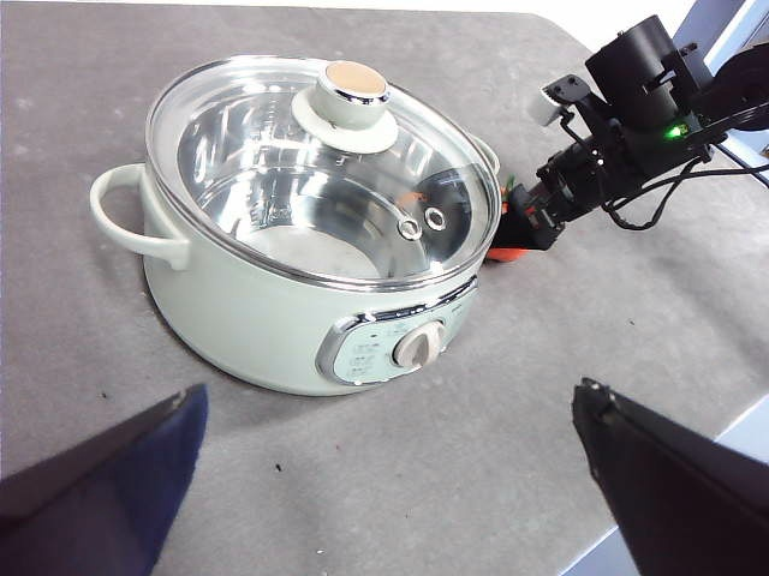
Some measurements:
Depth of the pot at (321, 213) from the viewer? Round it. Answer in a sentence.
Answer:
From where the picture was taken, the pot is about 20 inches away.
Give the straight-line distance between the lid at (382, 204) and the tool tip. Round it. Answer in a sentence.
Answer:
Measured at the fingertips, my distance to the lid is 14 inches.
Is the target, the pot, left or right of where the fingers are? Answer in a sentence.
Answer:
The lateral correction needed for the pot is to the left.
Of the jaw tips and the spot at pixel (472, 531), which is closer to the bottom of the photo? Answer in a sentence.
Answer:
The spot at pixel (472, 531) is nearer the bottom of the photo than the jaw tips.
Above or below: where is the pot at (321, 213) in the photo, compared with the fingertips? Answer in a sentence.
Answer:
The pot at (321, 213) appears above the fingertips in the photo.
